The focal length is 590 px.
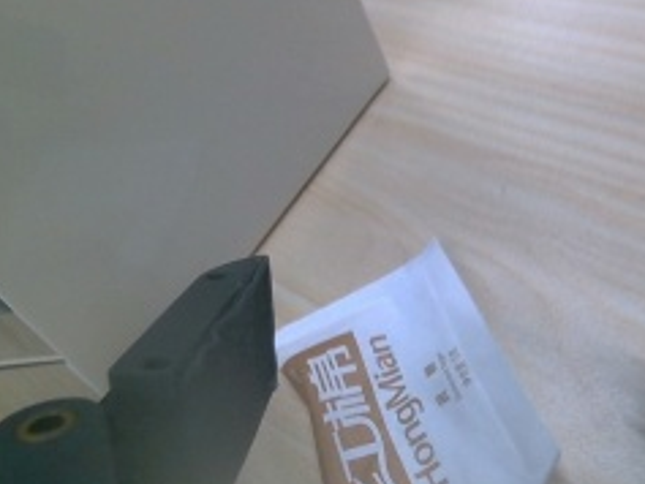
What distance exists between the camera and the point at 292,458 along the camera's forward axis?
13.7cm

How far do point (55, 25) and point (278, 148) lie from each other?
0.063m

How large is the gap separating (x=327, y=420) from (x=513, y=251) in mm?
60

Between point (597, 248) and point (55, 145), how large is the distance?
117 mm

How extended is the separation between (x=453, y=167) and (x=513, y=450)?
0.256ft

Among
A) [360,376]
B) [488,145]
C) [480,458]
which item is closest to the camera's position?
[480,458]

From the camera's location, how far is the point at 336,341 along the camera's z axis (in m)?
0.148

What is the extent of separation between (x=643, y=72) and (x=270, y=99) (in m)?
0.101

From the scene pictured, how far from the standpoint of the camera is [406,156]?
6.71 inches

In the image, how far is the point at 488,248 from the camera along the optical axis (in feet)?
0.471

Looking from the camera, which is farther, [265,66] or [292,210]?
[292,210]

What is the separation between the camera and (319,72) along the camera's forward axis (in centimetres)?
16.7

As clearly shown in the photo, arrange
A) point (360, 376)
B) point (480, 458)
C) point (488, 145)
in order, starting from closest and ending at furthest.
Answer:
point (480, 458) → point (360, 376) → point (488, 145)

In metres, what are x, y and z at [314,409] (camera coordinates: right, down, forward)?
(-0.002, 0.039, 0.140)

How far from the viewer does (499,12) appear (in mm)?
186

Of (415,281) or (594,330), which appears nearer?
(594,330)

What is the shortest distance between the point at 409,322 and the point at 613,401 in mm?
49

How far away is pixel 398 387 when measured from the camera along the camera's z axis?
0.440 feet

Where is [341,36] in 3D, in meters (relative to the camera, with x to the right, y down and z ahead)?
(0.006, -0.058, 0.169)

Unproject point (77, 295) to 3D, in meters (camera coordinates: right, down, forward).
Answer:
(-0.052, 0.012, 0.137)

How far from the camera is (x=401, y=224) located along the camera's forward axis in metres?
0.158

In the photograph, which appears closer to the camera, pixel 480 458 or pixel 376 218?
pixel 480 458

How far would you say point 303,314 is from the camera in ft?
0.514
